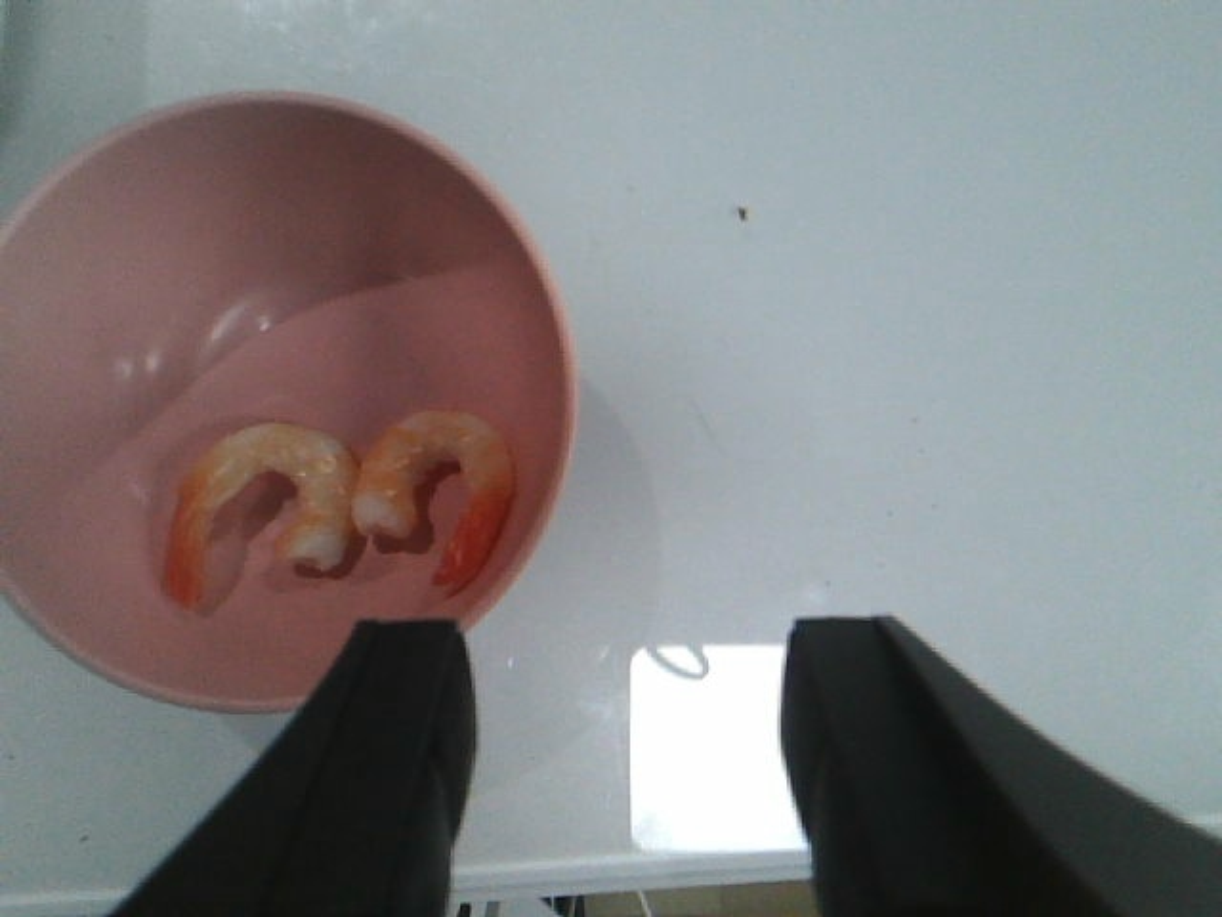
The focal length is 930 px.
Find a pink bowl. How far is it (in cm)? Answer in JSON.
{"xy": [264, 256], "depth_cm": 25.3}
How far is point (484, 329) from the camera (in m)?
0.248
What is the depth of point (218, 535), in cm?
24.4
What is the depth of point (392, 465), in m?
0.249
